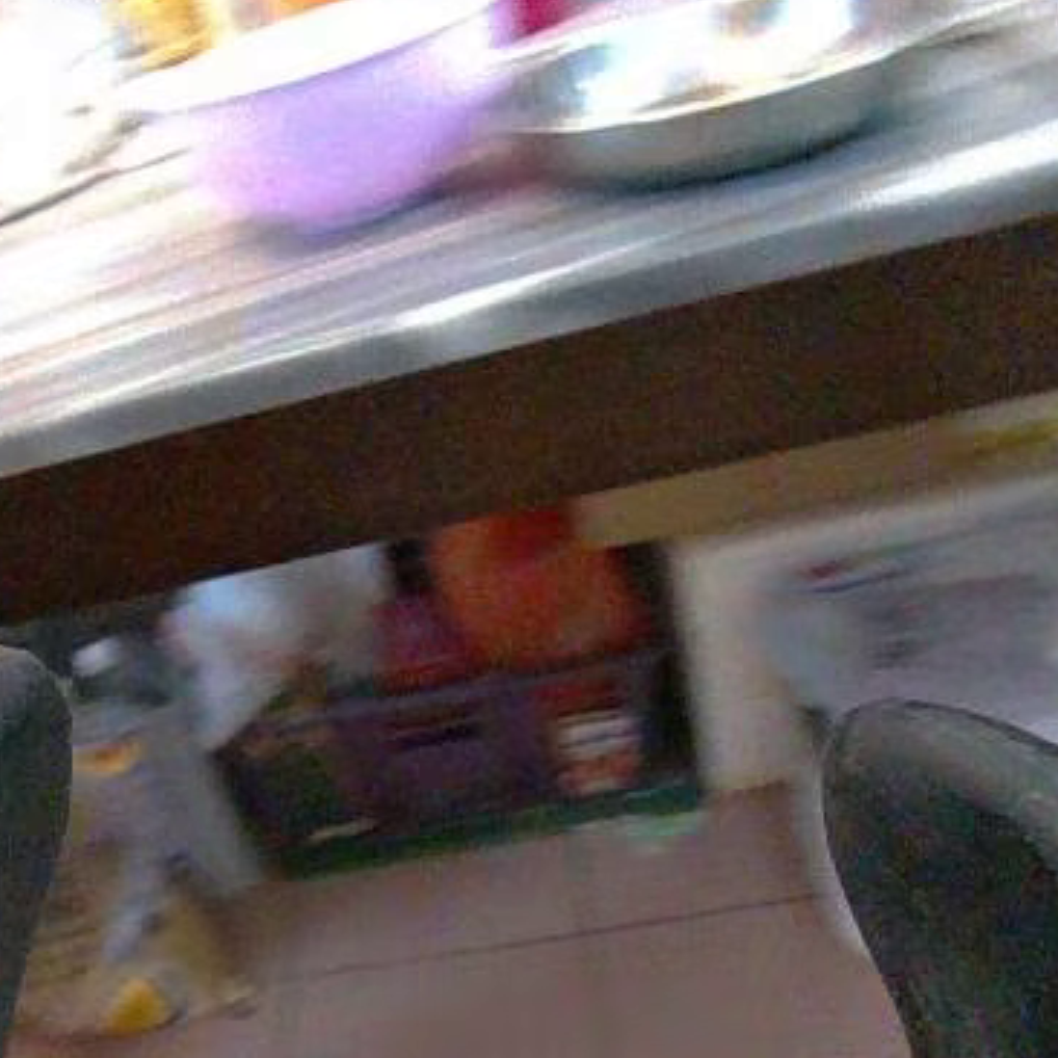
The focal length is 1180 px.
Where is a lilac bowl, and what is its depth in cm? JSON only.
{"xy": [330, 114], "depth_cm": 39.8}
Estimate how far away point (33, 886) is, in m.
0.093
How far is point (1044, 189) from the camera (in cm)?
33.0
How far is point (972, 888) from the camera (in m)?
0.081
